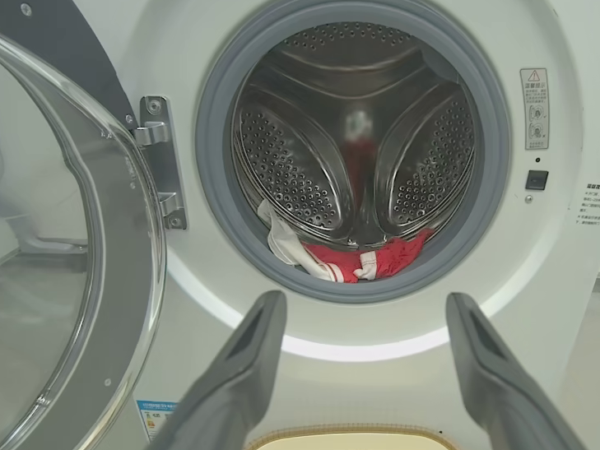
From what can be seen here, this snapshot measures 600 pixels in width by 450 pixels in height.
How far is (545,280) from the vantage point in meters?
0.418

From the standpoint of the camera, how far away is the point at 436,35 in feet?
1.192

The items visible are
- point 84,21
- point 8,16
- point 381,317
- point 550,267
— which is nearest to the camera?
point 8,16

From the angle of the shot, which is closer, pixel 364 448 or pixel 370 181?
pixel 364 448

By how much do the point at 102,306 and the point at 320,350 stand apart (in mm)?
256

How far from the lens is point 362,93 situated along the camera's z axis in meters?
0.710

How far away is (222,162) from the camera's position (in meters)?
0.452

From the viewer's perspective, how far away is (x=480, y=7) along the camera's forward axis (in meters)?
0.353

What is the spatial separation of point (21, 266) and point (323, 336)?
32.1 cm

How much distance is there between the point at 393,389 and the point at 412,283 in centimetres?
15.4

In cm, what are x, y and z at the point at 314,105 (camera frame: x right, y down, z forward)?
(2.8, -20.4, 72.9)

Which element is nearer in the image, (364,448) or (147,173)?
(147,173)

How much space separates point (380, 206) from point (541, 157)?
40.3 centimetres

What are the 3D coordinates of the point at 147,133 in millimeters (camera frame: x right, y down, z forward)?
(-143, -85, 425)

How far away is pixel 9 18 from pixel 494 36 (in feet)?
1.191

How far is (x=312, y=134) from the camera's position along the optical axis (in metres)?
0.746

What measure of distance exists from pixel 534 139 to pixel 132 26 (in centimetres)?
39.7

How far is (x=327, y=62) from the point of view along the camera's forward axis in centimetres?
69.2

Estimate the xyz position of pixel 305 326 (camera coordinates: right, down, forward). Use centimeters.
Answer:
(0.7, 12.9, 50.6)

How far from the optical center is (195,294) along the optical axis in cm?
49.5

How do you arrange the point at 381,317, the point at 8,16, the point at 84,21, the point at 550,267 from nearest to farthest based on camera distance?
the point at 8,16 → the point at 84,21 → the point at 550,267 → the point at 381,317

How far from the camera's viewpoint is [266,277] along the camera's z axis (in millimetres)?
495

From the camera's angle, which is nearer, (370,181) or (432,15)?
(432,15)
